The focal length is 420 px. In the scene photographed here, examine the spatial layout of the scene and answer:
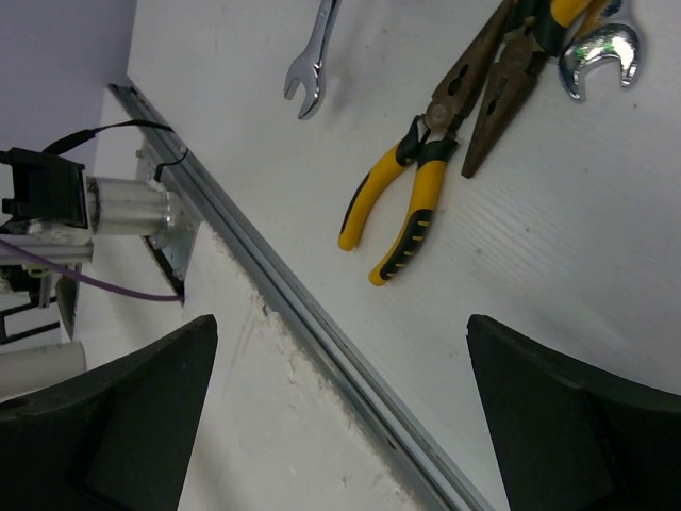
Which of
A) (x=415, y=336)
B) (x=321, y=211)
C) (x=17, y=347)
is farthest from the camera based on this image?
(x=17, y=347)

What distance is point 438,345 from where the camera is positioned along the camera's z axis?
24.3cm

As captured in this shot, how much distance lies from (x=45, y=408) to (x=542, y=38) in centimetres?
21.4

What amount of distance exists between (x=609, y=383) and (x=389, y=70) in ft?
0.74

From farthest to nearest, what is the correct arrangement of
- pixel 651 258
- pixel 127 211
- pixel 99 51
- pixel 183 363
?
pixel 99 51, pixel 127 211, pixel 651 258, pixel 183 363

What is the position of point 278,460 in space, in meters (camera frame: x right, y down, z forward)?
(-0.058, 0.175, 0.360)

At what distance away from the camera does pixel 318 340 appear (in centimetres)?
32.5

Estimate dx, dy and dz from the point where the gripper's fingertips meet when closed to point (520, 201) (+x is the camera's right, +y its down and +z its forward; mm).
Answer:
(88, -51, 56)

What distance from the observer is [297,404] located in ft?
1.10

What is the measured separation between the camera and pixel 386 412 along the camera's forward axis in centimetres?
27.7

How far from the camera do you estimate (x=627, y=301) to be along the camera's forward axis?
0.569 feet

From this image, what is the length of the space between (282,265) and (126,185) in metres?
0.24

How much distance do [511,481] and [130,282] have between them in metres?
0.64

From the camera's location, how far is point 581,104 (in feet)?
0.60

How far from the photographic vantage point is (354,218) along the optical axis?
0.27 meters

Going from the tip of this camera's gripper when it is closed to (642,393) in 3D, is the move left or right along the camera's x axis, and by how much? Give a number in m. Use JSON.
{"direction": "right", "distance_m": 0.057}

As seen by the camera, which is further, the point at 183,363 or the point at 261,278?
the point at 261,278

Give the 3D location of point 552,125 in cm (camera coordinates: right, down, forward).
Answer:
(9.5, -6.1, 19.1)

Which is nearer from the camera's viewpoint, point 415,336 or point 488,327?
point 488,327

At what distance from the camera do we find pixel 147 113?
22.37 inches

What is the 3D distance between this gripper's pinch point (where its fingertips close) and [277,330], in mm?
214

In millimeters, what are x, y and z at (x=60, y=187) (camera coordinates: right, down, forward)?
(-278, -69, 403)

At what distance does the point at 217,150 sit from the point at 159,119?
0.556ft

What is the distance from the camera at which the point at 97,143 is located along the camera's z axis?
0.70 m

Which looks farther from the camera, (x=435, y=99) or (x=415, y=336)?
(x=415, y=336)

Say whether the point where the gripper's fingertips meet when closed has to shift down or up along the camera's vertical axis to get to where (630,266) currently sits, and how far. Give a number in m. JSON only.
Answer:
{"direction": "up", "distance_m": 0.020}

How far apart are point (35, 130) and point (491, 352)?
75.9 centimetres
